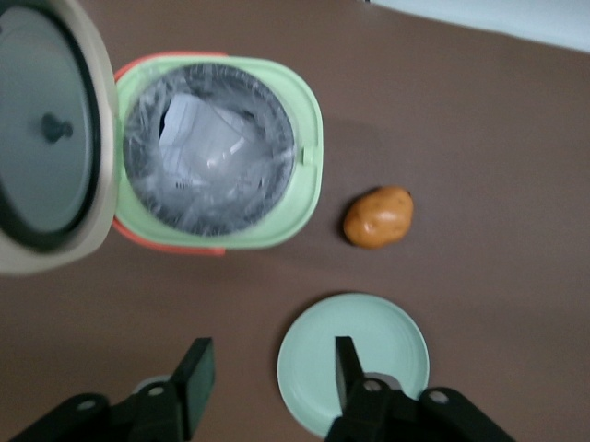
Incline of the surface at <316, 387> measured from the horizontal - 2 degrees
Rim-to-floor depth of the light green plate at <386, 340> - 0.011 m
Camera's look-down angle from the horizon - 87 degrees
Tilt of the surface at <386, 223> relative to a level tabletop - 7 degrees
